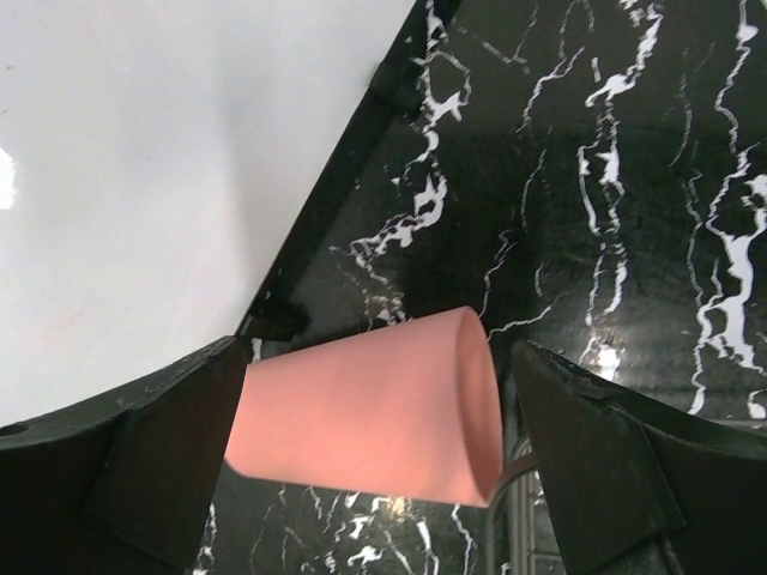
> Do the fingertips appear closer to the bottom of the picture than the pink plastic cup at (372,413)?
No.
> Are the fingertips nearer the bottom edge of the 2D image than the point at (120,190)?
Yes.
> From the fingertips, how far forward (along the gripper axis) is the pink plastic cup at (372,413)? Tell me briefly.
The pink plastic cup at (372,413): 6 millimetres.
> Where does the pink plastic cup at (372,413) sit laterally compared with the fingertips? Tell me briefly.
It's 4 millimetres left.
